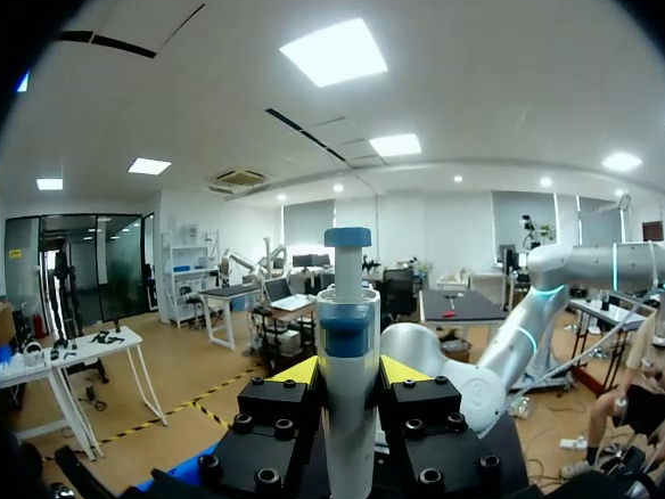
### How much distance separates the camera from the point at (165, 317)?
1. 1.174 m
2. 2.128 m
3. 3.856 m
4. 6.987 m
3

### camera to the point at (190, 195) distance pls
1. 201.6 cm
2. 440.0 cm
2

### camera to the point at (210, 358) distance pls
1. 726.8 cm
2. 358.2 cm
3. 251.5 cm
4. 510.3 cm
3

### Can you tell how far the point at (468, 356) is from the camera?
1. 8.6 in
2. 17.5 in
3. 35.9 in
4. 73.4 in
4

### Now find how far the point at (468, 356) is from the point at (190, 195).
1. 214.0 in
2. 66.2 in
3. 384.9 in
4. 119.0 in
1

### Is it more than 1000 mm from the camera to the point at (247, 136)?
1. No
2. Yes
2

